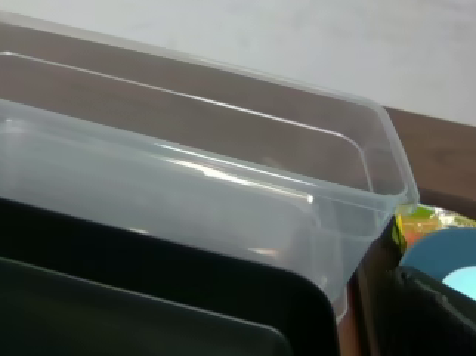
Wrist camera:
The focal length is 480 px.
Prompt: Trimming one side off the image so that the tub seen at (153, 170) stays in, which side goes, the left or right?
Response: Right.

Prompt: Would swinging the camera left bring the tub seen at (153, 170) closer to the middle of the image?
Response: Yes.

